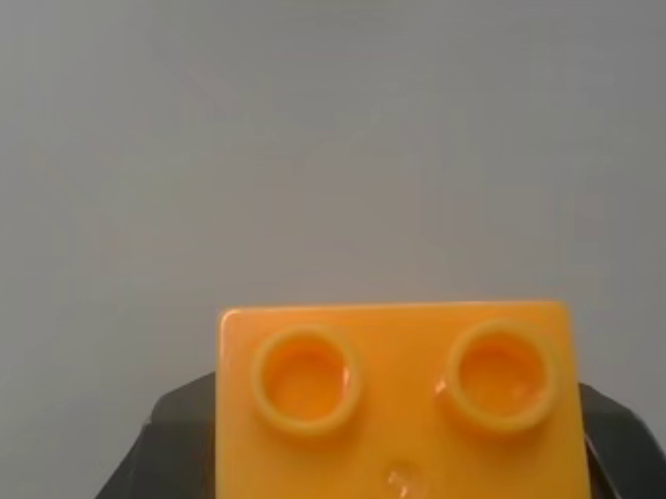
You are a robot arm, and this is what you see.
**Question:** does the camera sit more than 2 inches from the surface at 381,460
(yes/no)
**Answer:** yes

**Question:** How far into the scene is the surface at 571,348, counting from the camera? Report lengths in inches. Reply in plain English.
**Answer:** Somewhere near 3 inches.

**Question:** The surface at 383,334 — depth? Report lengths in inches. Reply in plain English.
**Answer:** About 3 inches from the camera.

**Question:** Is the surface at 316,432 at less than 2 inches from the camera? (yes/no)
**Answer:** no

**Question:** For this image, determine the depth of the surface at 459,388. Report lengths in inches. Reply in plain English.
**Answer:** Depth: 3 inches.

**Question:** For this image, determine the depth of the surface at 264,380. Report lengths in inches. Reply in plain English.
**Answer:** 3 inches from the camera.

